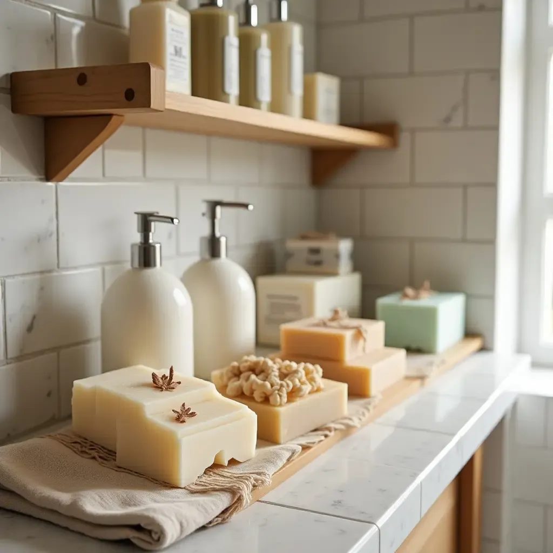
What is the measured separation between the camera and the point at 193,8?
3.97ft

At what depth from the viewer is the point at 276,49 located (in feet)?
4.31

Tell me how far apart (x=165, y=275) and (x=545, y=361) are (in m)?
1.06

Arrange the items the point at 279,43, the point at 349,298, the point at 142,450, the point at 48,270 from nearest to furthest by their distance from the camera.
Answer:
the point at 142,450 < the point at 48,270 < the point at 279,43 < the point at 349,298

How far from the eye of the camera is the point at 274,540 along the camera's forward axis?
71 cm

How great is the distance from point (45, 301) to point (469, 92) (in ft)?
3.35

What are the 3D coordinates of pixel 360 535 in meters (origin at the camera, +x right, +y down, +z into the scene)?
(0.08, 0.25, 0.72)

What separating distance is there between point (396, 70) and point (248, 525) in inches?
47.3

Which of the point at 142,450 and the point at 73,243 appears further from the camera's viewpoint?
the point at 73,243

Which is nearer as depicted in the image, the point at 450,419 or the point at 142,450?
the point at 142,450

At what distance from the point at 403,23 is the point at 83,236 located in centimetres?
94

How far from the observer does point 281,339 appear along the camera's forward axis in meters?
1.29

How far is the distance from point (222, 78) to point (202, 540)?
0.67 meters

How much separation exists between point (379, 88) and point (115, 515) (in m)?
1.25

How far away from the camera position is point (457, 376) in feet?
4.44

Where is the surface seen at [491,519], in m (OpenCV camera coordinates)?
(0.41, 0.47, 1.43)

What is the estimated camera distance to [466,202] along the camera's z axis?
1.61m

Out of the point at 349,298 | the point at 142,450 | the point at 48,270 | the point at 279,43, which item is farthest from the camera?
the point at 349,298

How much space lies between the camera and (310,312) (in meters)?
1.44

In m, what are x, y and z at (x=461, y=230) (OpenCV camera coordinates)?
(0.40, -0.10, 1.62)

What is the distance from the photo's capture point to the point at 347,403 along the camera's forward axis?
109 cm

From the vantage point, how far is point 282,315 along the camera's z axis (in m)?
1.47

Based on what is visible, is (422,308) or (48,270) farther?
(422,308)
